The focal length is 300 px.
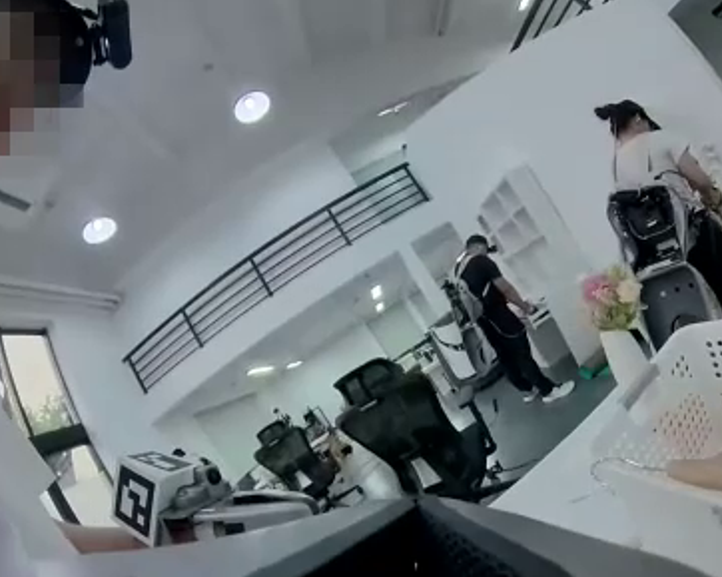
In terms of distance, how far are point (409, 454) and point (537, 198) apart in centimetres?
240.4

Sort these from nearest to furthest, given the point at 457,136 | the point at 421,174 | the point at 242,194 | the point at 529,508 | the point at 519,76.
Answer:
the point at 529,508 < the point at 519,76 < the point at 457,136 < the point at 421,174 < the point at 242,194

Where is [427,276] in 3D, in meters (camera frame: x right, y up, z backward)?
(1.054, 0.208, -4.769)

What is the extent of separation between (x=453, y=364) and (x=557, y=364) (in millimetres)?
1374

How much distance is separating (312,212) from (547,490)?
520.5 cm

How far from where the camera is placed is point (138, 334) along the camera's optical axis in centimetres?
509.7

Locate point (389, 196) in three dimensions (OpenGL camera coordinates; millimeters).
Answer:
(458, 1561, -5135)

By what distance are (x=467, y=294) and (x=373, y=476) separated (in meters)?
2.271

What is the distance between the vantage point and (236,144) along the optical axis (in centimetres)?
533.0

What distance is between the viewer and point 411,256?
4.866 m

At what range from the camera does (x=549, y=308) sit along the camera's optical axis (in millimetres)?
2264

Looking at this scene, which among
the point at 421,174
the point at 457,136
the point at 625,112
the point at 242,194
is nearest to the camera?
the point at 625,112

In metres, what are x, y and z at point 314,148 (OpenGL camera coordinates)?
(-0.889, 2.539, -5.503)

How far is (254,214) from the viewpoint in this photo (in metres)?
5.331

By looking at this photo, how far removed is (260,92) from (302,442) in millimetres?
4564

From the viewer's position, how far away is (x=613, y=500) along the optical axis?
29.4 cm

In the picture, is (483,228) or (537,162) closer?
(537,162)

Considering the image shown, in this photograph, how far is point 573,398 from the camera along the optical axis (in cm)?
186.2

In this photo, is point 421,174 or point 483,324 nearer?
point 483,324

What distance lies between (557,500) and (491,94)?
3.039 meters

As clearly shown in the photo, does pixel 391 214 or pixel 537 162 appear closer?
pixel 537 162

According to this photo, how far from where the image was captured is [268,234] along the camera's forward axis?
5210 mm

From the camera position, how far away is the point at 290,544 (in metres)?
0.064
